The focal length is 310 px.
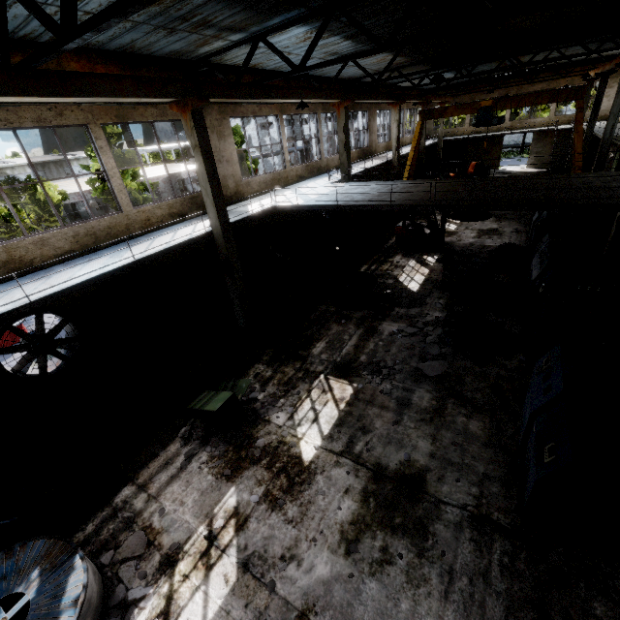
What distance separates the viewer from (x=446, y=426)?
7.54m

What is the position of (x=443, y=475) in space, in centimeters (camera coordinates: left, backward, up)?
(-281, -654, -348)

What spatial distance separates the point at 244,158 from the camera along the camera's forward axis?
119ft

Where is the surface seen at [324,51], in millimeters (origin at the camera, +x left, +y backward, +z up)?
(-617, -13625, 11347)

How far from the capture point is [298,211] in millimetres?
19312

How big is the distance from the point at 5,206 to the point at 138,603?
27.4m

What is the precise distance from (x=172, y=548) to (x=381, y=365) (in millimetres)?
6697

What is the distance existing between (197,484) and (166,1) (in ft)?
36.5

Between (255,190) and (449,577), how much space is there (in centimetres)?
1582

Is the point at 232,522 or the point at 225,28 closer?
the point at 232,522

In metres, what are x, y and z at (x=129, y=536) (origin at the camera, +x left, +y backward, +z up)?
(3.63, -6.23, -4.55)

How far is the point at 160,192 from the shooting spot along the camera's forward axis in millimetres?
33656

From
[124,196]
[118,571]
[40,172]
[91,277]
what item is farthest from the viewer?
[40,172]

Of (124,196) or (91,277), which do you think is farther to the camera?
(124,196)

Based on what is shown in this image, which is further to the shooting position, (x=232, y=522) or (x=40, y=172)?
(x=40, y=172)

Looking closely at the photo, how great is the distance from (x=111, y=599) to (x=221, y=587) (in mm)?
1923

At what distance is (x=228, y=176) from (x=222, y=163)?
0.61 meters

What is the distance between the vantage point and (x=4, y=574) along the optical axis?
4871 mm

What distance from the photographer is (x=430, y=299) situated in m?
12.9

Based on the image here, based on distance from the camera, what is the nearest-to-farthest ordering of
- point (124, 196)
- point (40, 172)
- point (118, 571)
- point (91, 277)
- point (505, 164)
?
point (118, 571), point (91, 277), point (124, 196), point (505, 164), point (40, 172)

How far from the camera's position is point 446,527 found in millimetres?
5699

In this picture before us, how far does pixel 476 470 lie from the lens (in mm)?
6539

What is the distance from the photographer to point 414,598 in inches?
193
